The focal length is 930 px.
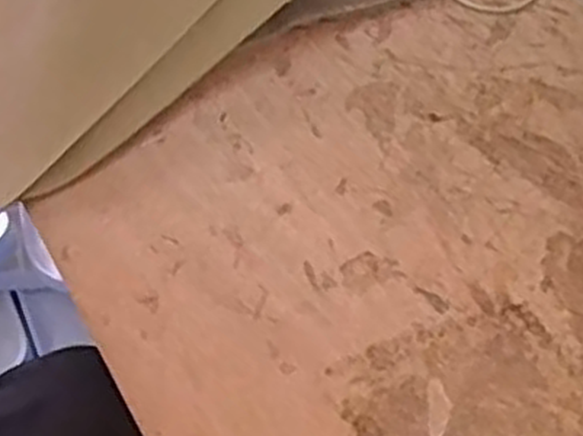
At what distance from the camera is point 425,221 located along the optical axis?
41.7 cm

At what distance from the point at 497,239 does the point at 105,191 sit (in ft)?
0.58

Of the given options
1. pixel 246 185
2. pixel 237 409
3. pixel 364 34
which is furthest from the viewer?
pixel 364 34

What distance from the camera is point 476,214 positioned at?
0.42 meters

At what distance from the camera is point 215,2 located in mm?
446

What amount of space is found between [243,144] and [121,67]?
68 millimetres

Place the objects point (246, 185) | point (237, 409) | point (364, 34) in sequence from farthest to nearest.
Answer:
1. point (364, 34)
2. point (246, 185)
3. point (237, 409)

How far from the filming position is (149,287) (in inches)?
15.60

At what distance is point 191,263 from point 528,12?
0.717 ft

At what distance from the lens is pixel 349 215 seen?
41.7 centimetres

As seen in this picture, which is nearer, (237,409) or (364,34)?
(237,409)

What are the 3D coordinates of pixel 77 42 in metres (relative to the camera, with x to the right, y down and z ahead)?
(-0.100, -0.082, 0.429)

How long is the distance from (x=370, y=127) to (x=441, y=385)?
0.13 meters

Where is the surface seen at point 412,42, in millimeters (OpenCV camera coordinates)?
(60, -87, 466)

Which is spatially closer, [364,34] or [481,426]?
[481,426]

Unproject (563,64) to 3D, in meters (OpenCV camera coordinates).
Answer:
(0.132, -0.075, 0.461)

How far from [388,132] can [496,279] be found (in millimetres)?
86

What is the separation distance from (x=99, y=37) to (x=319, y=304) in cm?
16.3

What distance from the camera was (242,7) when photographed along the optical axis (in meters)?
0.45

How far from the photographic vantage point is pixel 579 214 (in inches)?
16.63

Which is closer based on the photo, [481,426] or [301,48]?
[481,426]

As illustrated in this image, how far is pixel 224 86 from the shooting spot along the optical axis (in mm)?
449

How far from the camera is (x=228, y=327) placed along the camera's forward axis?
0.39m
